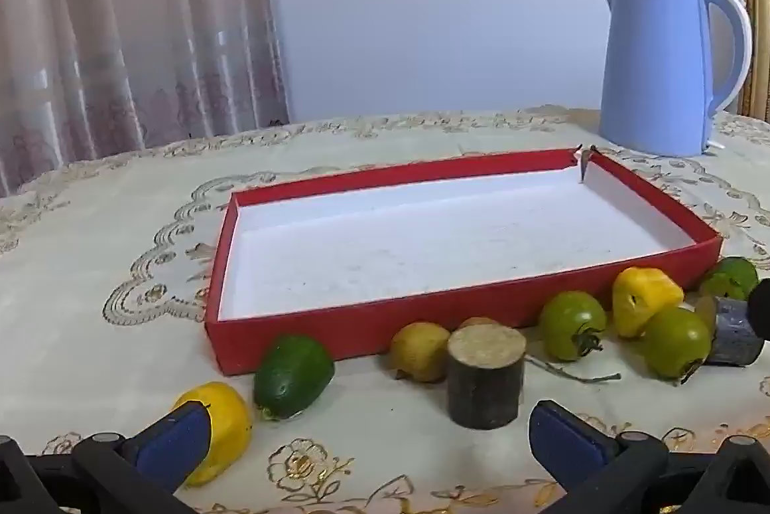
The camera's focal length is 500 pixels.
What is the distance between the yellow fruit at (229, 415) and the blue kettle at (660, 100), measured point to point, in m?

0.572

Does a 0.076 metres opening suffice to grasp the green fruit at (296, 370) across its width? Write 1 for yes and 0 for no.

1

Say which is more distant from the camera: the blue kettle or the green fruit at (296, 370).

blue kettle

